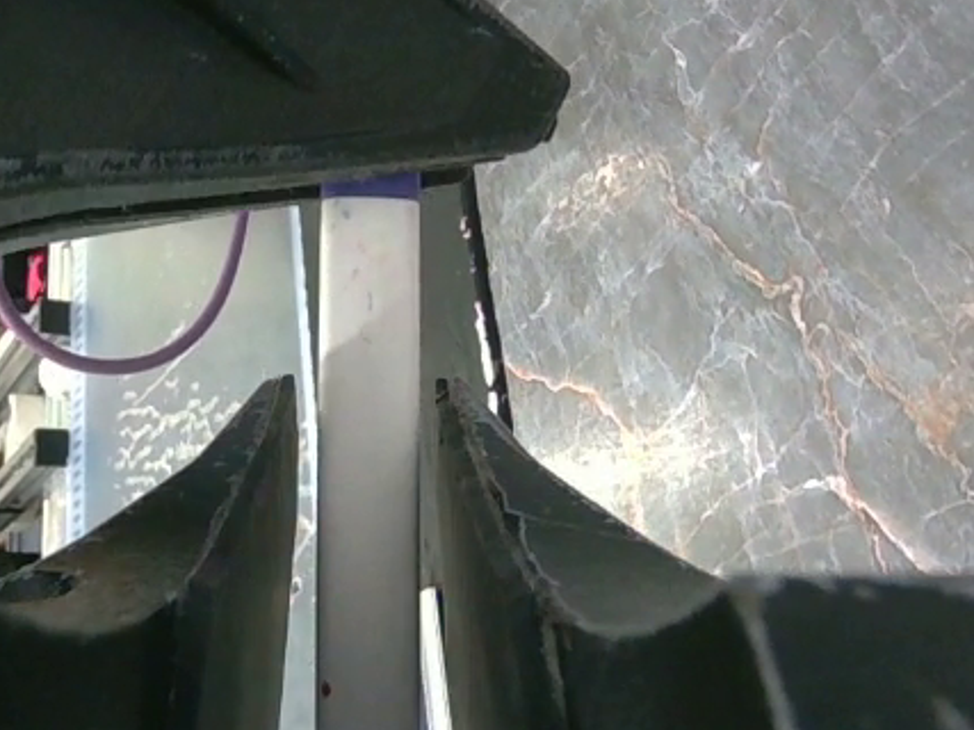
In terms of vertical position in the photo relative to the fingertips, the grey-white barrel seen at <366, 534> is further down.
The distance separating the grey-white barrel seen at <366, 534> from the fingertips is 1.2 inches.
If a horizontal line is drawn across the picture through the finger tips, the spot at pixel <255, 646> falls below it.
